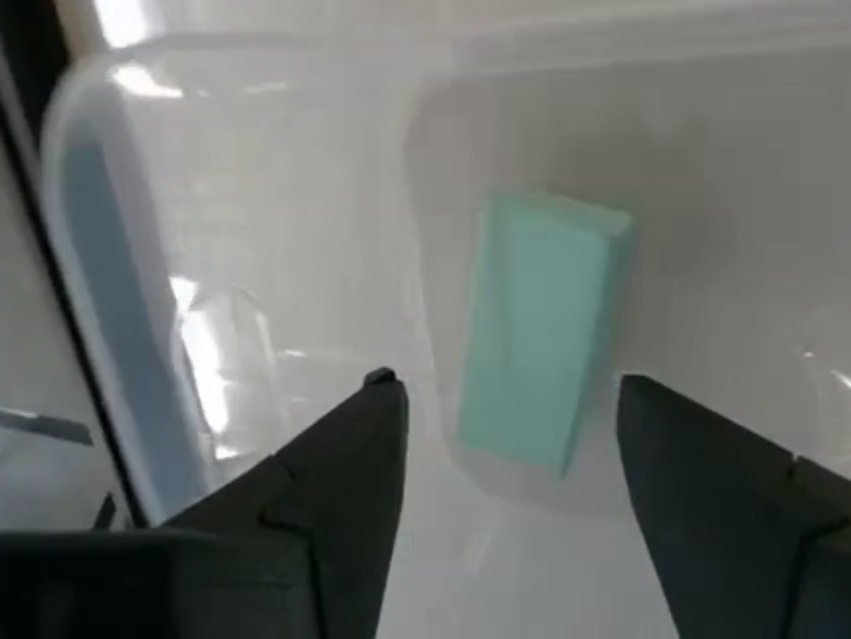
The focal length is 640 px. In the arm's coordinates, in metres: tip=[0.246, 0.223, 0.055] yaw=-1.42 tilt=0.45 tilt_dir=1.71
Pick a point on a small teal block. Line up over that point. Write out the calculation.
Small teal block: at (551, 266)
Spot straight below the gripper: (579, 322)
Error right in the picture ≈ -0.006 m
Error up in the picture ≈ 0.013 m
Picture right, in the arm's axes = (cos(yaw), sin(yaw)) = (cos(-1.42), sin(-1.42)) = (0.150, -0.989)
Picture up, in the arm's axes = (-sin(yaw), cos(yaw)) = (0.989, 0.150)
Move = error right × picture right + error up × picture up = -0.006 × (0.150, -0.989) + 0.013 × (0.989, 0.150) = (0.012, 0.008) m
Goal = tip + move = (0.246, 0.223) + (0.012, 0.008) = (0.258, 0.231) m
Length of the move = √(0.012² + 0.008²) = 0.014 m
Lined up before moving (within 0.02 m)? 0.014 < 0.02, so yes
